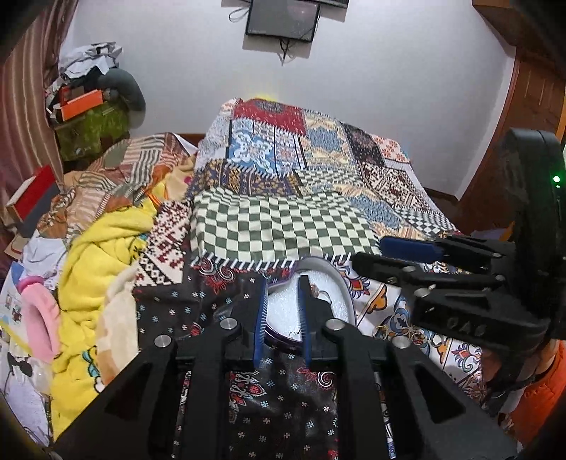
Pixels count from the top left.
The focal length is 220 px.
Of pixel <173, 259> and pixel <367, 237>, the one farther from the camera is pixel <367, 237>.
Pixel <460, 242> has a depth from the camera of 14.1 cm.
Pixel <272, 71> lies at roughly 111.5 cm from the camera.
From the lens, pixel <226, 309> is about 20.3 cm away.
The depth of pixel <342, 224> is 29.9 cm.
